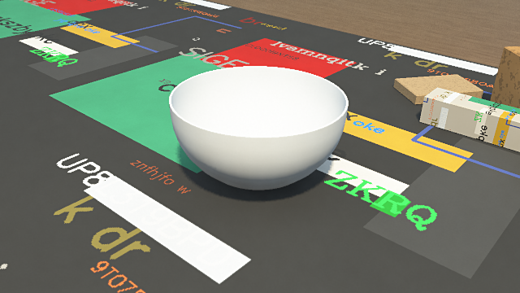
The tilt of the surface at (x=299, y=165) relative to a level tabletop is 73 degrees.
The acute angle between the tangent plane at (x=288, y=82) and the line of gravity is 5 degrees.
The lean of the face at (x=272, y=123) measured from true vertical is 42 degrees.
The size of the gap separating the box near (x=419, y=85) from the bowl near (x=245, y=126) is 0.126m.
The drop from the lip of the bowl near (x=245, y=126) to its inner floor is 0.049m.
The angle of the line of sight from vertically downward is 61 degrees.
